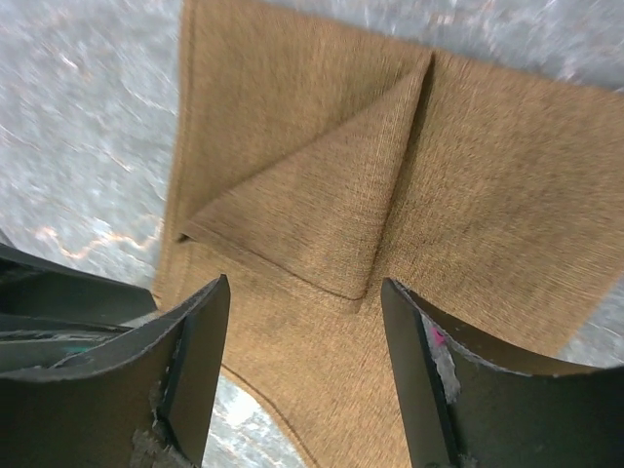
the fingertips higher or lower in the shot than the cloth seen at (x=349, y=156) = lower
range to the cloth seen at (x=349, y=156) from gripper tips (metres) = 0.08
